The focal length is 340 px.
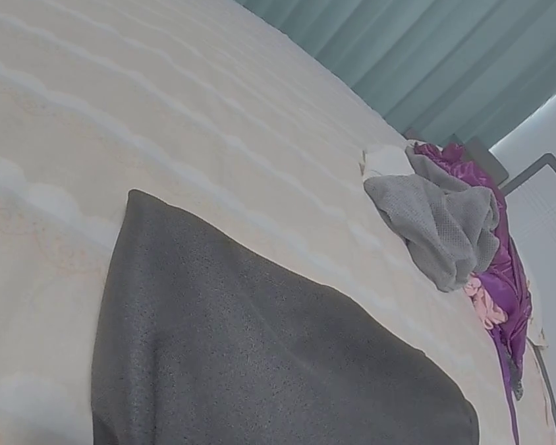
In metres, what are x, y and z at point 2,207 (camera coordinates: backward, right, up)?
(-0.102, -0.102, 0.010)

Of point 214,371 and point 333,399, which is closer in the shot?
point 214,371

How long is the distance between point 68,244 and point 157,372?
0.061 meters

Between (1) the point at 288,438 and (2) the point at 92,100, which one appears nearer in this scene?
(1) the point at 288,438

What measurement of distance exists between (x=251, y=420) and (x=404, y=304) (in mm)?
233

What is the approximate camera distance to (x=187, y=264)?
0.147 meters

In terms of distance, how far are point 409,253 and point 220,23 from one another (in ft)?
1.583

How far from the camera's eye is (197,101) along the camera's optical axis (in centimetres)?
28.2

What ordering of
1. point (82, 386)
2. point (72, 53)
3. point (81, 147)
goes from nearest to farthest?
point (82, 386), point (81, 147), point (72, 53)

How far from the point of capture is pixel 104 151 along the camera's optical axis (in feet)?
0.535

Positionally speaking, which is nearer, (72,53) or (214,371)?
(214,371)

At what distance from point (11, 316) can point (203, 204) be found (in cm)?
12.4

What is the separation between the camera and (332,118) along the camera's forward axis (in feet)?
1.971

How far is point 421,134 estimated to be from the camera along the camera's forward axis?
175.8 centimetres

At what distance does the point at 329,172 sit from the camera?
388 mm

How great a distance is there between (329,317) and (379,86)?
1607 mm

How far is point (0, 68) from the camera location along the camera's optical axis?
0.493 feet

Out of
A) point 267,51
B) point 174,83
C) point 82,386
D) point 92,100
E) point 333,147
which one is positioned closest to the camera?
point 82,386

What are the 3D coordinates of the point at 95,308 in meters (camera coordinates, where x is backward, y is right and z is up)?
(-0.106, -0.063, -0.030)

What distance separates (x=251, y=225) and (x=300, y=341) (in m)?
0.076

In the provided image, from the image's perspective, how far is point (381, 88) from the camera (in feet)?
5.263

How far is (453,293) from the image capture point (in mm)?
499

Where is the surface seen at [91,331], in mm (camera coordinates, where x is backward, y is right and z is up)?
(-100, -61, -36)
